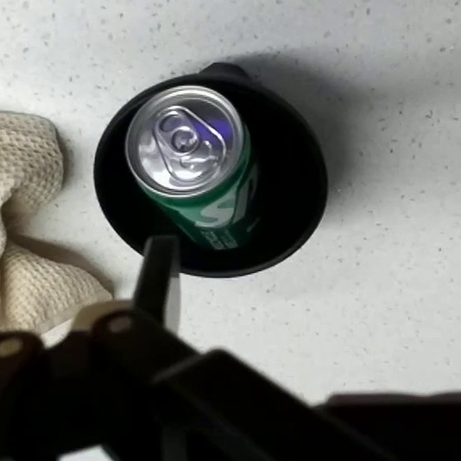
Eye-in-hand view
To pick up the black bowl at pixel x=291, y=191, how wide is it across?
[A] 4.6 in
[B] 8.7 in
A
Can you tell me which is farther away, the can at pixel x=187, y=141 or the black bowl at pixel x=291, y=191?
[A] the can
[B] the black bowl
B
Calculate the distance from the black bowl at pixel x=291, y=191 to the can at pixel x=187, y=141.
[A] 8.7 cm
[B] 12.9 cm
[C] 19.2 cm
A
